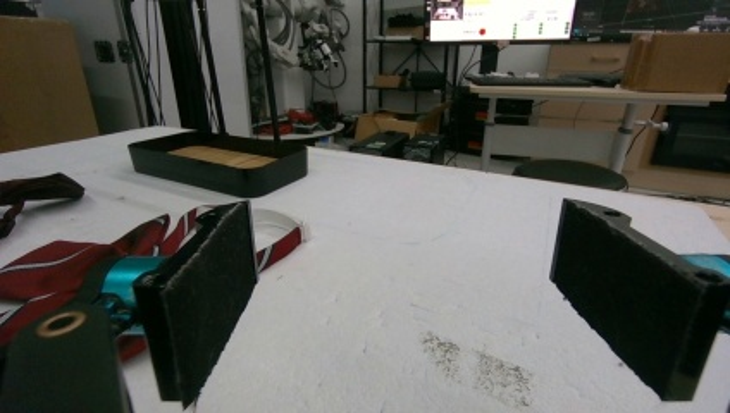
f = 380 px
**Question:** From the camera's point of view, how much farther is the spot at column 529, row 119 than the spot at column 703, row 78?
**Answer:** 4.2 ft behind.

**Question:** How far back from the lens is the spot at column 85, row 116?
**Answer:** It's about 5.7 ft away.

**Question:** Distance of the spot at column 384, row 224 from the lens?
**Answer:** Its depth is about 1.0 ft.

